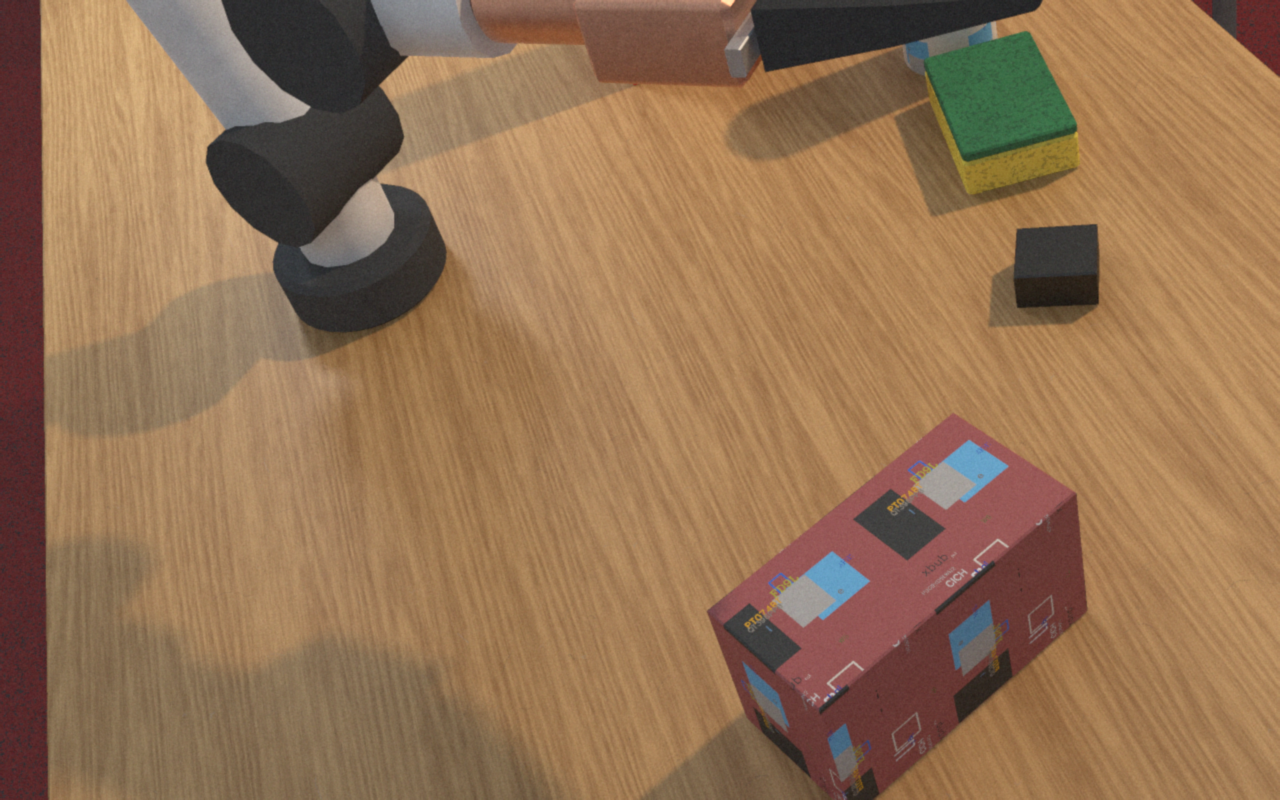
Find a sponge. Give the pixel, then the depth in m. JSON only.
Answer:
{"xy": [1001, 113], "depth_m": 0.824}

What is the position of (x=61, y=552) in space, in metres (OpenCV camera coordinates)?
(-0.297, 0.078, 0.819)

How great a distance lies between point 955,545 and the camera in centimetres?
58.5

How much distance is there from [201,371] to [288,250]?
3.29 inches

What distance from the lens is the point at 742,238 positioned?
2.800 ft

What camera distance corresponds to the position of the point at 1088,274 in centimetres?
74.1

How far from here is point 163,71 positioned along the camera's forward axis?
1141mm

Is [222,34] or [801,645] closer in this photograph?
[801,645]

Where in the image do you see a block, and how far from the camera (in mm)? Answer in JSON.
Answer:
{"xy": [1057, 266], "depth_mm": 748}

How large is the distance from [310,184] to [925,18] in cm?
38.9

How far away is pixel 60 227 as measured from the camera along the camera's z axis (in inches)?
40.66

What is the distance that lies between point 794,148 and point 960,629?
1.262ft

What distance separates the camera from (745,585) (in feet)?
1.959

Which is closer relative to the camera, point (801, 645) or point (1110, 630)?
point (801, 645)

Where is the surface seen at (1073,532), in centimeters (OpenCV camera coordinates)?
(16.4, 5.0, 60.2)

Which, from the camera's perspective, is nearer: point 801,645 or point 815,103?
point 801,645

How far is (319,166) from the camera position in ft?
2.661

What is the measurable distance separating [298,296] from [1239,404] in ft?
1.587

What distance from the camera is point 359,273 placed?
85.9 centimetres
